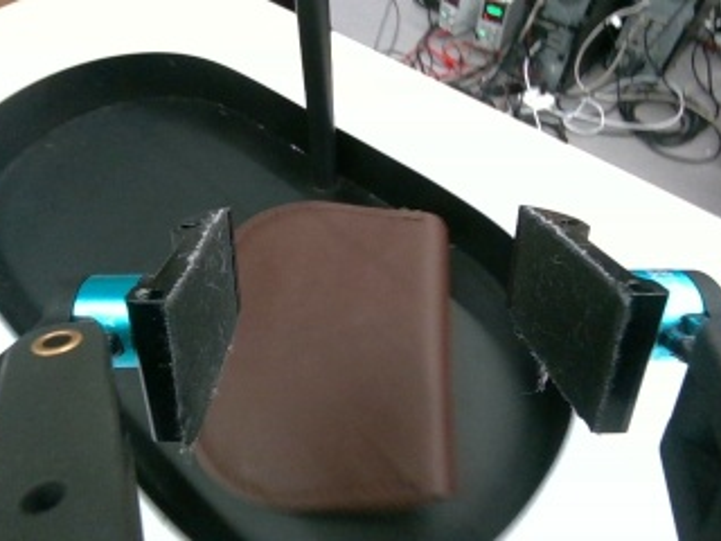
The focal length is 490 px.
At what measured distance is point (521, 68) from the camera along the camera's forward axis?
128.1 centimetres

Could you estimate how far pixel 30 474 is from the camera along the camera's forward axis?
48 millimetres

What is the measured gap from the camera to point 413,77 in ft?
1.033

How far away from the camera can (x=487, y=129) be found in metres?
0.288

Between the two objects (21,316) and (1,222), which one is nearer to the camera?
(21,316)

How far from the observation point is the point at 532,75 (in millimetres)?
1292

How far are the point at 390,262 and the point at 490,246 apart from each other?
0.040 meters

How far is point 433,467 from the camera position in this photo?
0.152m

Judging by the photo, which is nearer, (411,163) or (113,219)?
(113,219)

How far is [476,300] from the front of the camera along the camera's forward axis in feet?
0.652

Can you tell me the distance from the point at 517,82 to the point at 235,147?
123.7cm

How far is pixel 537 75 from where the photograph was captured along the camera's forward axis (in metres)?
1.292

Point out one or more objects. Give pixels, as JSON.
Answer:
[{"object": "brown leather pouch", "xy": [332, 348]}]

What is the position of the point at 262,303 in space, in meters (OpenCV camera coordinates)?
(-0.037, 0.012, 0.185)

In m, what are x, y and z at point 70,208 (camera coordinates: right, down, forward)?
(-0.141, -0.030, 0.230)

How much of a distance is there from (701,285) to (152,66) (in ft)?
0.912

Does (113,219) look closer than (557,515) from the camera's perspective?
No

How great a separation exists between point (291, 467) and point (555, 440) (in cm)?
8.3
